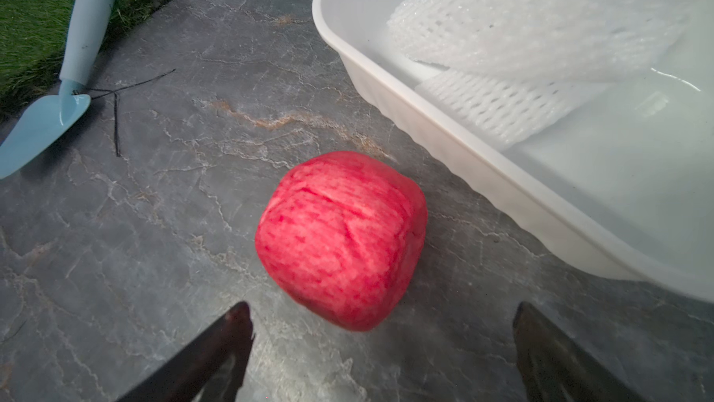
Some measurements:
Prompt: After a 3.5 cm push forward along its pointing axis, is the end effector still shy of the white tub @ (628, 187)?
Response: yes

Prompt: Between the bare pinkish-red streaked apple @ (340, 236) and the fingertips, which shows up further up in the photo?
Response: the bare pinkish-red streaked apple @ (340, 236)

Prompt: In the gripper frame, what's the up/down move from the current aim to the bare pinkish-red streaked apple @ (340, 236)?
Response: up by 2.6 cm

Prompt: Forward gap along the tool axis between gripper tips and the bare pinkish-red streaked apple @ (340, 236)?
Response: 1.1 cm

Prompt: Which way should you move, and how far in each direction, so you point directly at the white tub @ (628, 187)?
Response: right by 13.9 cm, up by 1.2 cm

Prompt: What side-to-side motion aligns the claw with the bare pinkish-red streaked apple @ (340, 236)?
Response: left by 1.5 cm

